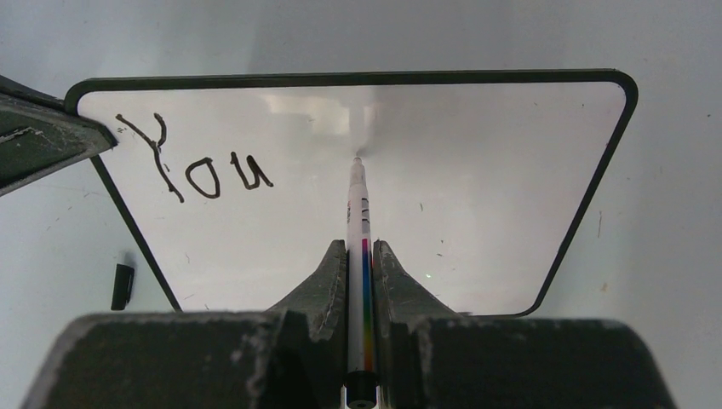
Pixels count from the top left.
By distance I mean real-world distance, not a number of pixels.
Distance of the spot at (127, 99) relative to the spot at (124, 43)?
Approximately 0.250 m.
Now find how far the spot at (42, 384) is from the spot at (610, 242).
Approximately 0.401 m.
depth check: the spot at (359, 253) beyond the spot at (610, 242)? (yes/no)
No.
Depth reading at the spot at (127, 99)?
Approximately 0.183 m.
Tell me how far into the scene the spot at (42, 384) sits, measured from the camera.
Approximately 0.031 m.
